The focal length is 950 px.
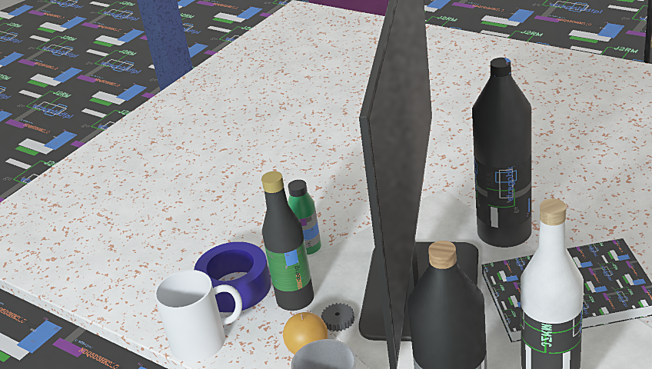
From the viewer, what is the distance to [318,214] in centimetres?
165.0

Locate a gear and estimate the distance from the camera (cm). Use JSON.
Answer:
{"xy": [337, 317], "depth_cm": 141.2}

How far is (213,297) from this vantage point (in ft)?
4.496

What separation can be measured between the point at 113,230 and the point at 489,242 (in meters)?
0.665

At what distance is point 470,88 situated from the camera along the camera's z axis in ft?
6.351

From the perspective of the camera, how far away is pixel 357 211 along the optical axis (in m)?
1.645

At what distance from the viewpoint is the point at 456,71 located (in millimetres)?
2001

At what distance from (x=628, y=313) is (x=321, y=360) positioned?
1.463 feet

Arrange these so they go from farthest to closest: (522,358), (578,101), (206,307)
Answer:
(578,101) > (206,307) > (522,358)

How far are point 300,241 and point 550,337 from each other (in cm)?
40.2

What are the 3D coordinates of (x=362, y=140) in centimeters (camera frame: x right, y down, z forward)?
(3.7, -4.5, 95.6)

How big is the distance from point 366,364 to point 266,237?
0.233 m

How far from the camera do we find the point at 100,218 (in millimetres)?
1724

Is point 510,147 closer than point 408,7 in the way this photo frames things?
No

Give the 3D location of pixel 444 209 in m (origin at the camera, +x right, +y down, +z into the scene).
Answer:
(0.201, 0.043, 1.615)

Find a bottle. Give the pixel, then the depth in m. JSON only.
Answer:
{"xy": [305, 214], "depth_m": 1.517}

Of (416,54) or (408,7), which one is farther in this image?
(416,54)

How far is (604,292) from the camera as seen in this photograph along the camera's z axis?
1371mm

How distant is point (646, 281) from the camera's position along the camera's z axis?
4.524ft
